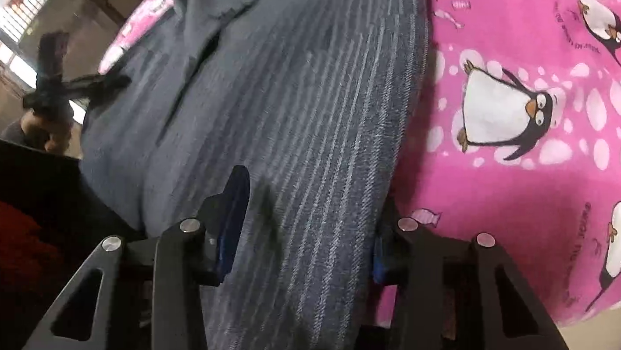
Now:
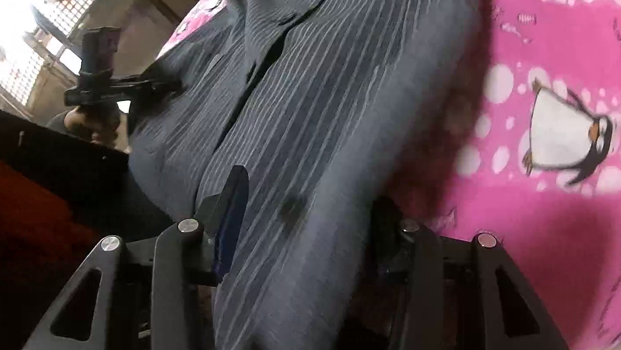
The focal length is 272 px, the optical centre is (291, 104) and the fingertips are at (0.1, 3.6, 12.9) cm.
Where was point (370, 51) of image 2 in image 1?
[303, 41]
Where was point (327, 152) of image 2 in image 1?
[264, 140]
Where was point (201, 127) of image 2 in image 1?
[145, 125]
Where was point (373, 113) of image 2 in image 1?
[310, 100]
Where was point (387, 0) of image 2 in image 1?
out of view
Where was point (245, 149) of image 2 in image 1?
[186, 143]
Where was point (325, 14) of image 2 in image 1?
[261, 9]
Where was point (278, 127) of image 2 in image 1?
[216, 120]
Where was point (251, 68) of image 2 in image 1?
[190, 65]
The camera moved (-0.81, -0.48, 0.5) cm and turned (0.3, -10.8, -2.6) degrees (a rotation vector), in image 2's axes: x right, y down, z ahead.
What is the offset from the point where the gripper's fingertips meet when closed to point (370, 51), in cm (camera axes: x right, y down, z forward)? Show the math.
Match in image 1: (303, 41)
Lens distortion: too large to triangulate
Depth ≈ 16.4 cm
Right of the camera ≈ 5.0 cm
Down from the camera ≈ -3.4 cm
Offset = (right, down, depth) − fingertips = (5.0, -3.4, 16.4) − (0.1, 3.6, 12.9) = (4.9, -7.0, 3.5) cm
Would the fingertips close on that exact spot? no
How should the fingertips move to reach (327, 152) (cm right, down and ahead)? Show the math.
Match in image 1: (264, 140)
Lens distortion: too large to triangulate
Depth ≈ 13.9 cm
Right of the camera = (x − centre x) × depth ÷ focal length = (327 − 291) × 13.9 ÷ 272 = 1.8 cm
Down from the camera = (y − centre y) × depth ÷ focal length = (152 − 104) × 13.9 ÷ 272 = 2.5 cm
Offset = (right, down, depth) − fingertips = (1.8, 2.5, 13.9) − (0.1, 3.6, 12.9) = (1.7, -1.1, 1.0) cm
Would the fingertips close on that exact spot? maybe
